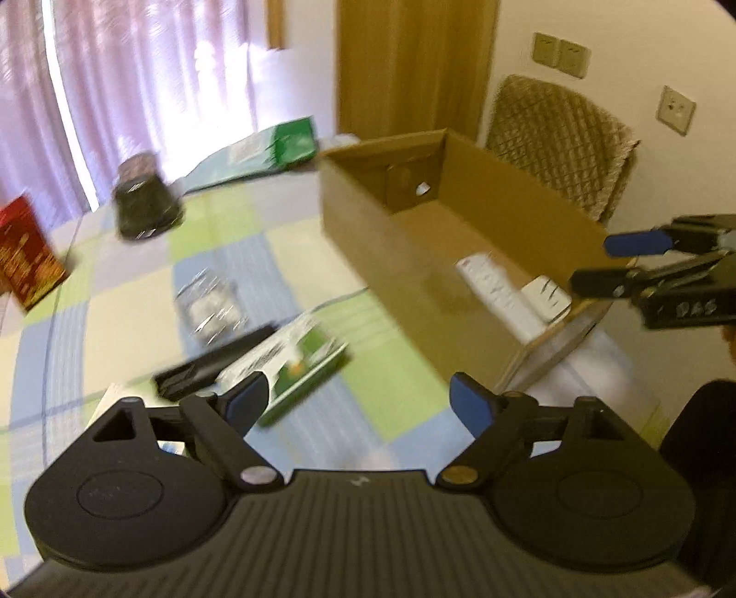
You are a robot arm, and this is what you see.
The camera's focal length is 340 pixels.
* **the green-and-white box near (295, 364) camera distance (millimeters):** 302
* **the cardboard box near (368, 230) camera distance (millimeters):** 345
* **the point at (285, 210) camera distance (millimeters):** 524
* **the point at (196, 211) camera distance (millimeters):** 524
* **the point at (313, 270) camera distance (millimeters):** 435
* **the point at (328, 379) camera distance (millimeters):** 327
